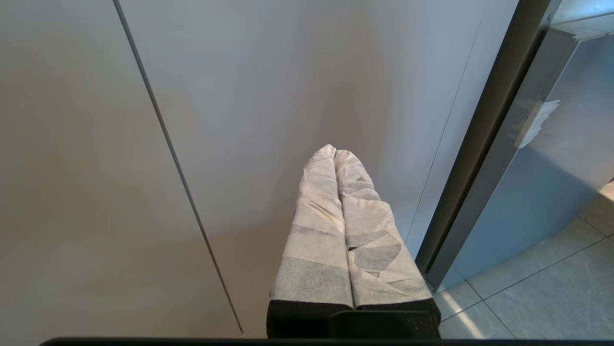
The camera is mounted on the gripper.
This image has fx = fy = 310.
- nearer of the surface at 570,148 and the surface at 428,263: surface at 570,148
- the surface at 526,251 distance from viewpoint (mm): 1060
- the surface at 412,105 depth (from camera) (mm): 505
